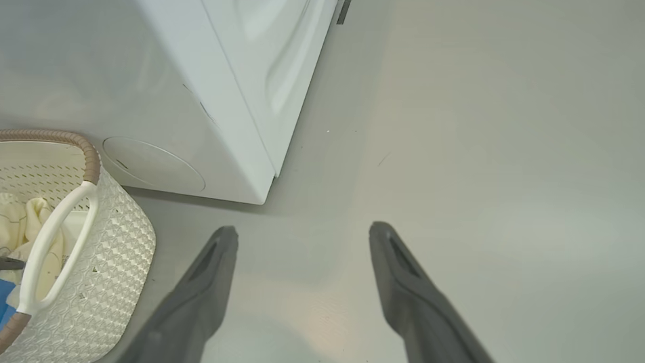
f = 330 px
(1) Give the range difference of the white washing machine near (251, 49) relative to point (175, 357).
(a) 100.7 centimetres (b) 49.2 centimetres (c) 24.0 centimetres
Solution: c
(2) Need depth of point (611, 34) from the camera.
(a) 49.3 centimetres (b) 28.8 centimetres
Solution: a
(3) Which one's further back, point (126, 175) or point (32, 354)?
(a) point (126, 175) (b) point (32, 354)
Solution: a
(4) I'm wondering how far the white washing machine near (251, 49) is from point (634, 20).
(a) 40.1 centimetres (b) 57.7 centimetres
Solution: b
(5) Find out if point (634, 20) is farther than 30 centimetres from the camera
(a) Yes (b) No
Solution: a
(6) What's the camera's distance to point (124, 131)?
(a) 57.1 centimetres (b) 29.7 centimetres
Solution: b
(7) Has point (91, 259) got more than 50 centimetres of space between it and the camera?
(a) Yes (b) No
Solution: b
